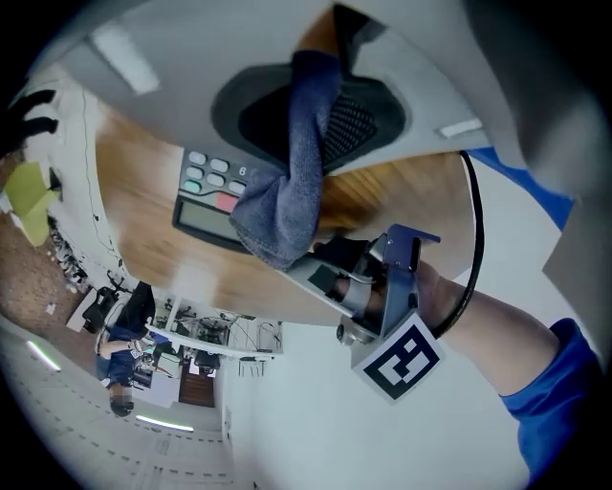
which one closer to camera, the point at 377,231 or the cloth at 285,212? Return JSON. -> {"answer": "cloth at 285,212"}
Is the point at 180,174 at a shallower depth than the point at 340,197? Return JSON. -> {"answer": true}
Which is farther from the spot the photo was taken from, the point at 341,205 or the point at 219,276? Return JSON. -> {"answer": "point at 219,276"}
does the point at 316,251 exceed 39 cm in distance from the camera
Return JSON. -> {"answer": false}
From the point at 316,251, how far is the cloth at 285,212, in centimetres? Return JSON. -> {"answer_cm": 7}
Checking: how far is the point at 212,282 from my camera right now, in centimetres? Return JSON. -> {"answer_cm": 27}
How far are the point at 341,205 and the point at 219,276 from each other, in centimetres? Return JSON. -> {"answer_cm": 26}
